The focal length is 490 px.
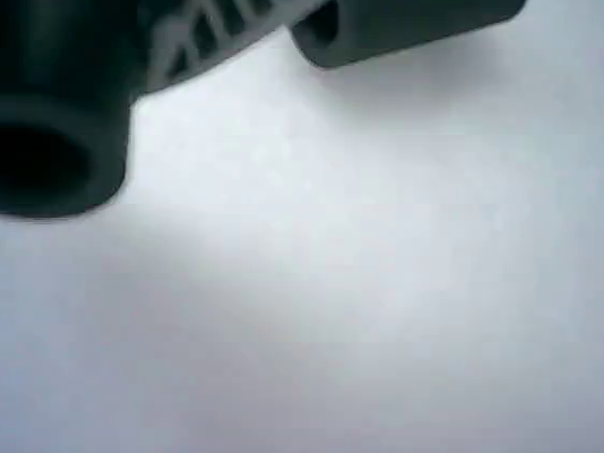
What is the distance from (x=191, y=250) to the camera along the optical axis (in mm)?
167

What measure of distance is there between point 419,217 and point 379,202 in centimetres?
1.4

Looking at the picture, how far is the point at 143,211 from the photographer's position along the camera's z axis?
16.1 cm

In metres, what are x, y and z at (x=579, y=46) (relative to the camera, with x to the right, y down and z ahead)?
(0.078, -0.051, 0.141)

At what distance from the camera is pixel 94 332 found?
0.18 m

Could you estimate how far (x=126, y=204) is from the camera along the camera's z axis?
0.527 ft

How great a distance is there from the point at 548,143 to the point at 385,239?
57mm

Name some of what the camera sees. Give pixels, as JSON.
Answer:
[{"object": "dark sleeve", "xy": [33, 141]}]

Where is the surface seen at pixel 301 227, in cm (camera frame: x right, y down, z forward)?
(0.0, 0.0, 16.4)

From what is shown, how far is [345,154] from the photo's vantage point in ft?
0.51

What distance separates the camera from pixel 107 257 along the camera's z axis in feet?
0.55

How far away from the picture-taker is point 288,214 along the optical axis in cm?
16.2

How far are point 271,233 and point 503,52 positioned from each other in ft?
0.29

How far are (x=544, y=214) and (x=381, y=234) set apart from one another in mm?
52

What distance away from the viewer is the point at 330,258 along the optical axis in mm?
168
